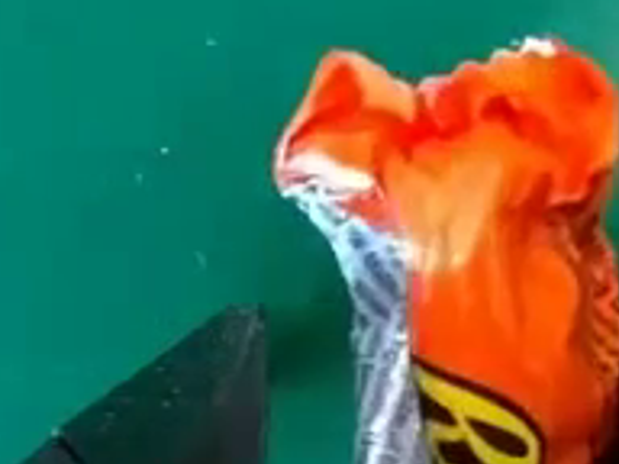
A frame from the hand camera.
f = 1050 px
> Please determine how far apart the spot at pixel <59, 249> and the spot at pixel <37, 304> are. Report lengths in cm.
0.7 cm
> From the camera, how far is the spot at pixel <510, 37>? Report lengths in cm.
10.2 cm
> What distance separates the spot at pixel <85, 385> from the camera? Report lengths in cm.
11.3 cm
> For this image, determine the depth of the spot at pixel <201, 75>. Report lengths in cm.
10.5 cm
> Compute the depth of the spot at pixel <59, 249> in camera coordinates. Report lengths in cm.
11.1 cm
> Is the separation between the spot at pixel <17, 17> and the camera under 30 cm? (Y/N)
Y
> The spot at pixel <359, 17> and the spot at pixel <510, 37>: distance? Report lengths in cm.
1.5 cm
